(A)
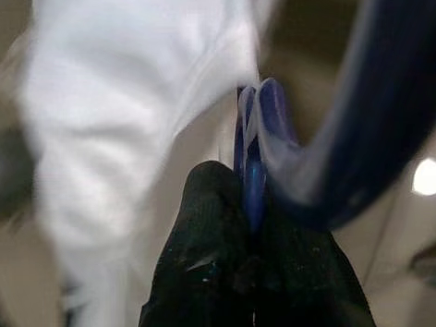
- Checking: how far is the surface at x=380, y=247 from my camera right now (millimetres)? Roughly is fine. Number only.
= 887
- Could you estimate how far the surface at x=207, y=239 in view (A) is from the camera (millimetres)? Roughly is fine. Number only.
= 64
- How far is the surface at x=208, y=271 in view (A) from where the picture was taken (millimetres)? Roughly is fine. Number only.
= 58
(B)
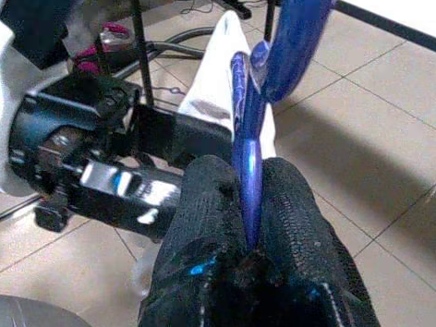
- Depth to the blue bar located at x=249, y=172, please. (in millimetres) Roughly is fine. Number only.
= 76
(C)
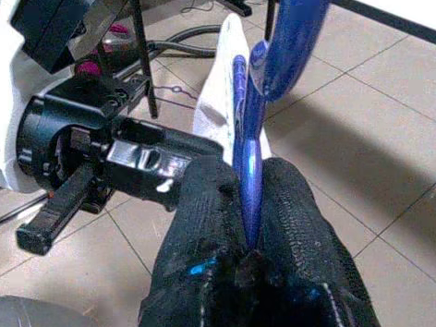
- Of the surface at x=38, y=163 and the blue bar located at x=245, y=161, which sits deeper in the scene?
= surface at x=38, y=163
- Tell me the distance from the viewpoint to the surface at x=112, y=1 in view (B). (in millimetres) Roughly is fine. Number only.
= 145
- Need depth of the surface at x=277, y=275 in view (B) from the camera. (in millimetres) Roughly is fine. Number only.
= 62
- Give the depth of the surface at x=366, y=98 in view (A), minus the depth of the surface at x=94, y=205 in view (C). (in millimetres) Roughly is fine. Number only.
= -110
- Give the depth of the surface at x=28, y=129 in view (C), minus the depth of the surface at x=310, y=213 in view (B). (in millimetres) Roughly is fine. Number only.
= 91
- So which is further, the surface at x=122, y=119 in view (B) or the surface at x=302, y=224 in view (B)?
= surface at x=122, y=119 in view (B)
